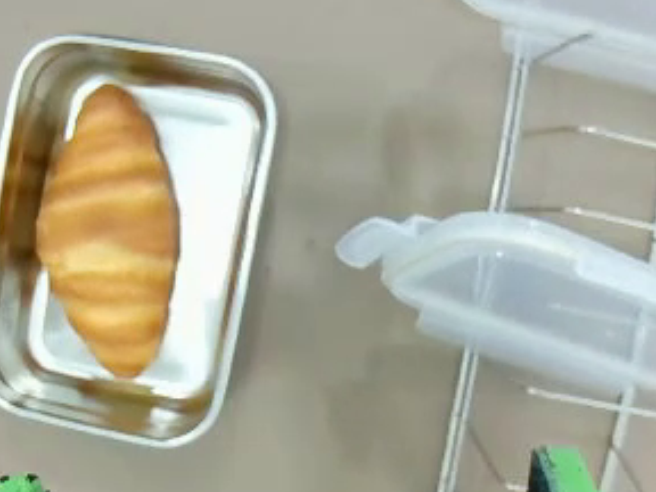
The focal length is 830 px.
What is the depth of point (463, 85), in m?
0.413
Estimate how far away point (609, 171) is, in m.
0.412
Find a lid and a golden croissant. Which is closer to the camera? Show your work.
Lid: at (563, 281), depth ≈ 27.3 cm
Golden croissant: at (108, 203), depth ≈ 38.5 cm
Compare the depths: 27.3 < 38.5
Closer to the camera: lid
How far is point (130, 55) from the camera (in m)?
0.388
